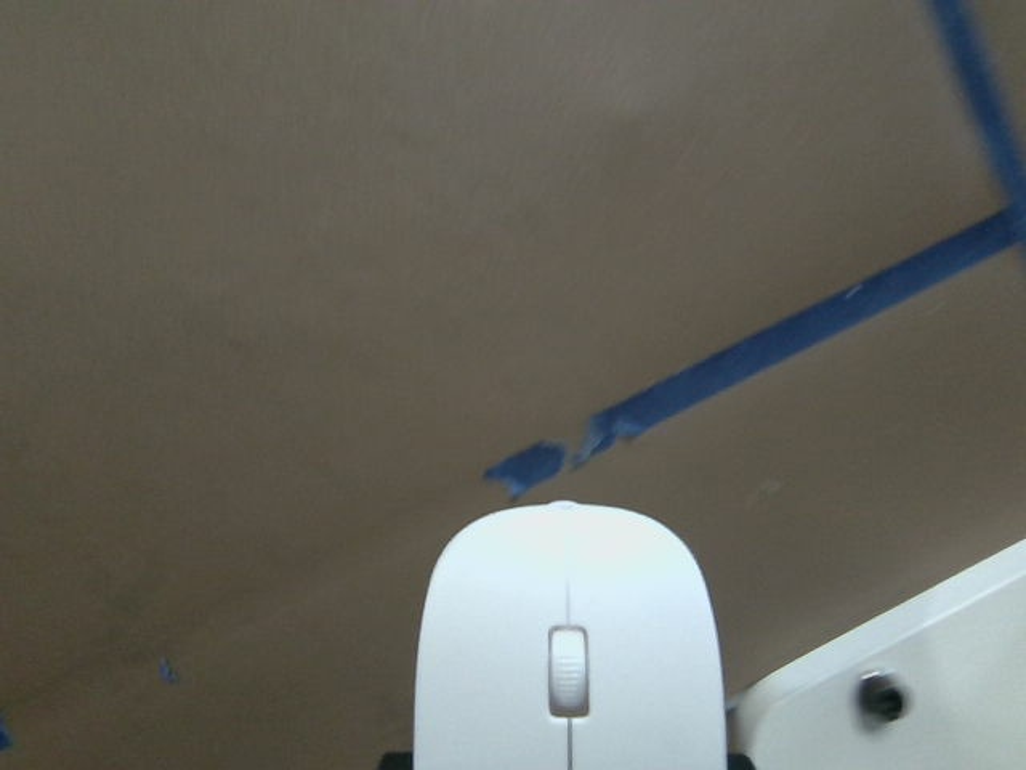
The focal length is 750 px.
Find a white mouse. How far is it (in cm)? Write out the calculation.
Position in the image: (568, 653)
Opposite edges: (420, 636), (715, 636)
Span in the image = 715 - 420 = 295 px
Actual span ≈ 4.7 cm
Distance = focal length × actual span / span in the image = 750 × 4.7 / 295 = 11.9 cm
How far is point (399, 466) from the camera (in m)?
0.197
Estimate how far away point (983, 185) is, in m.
0.198
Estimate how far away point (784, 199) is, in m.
0.197
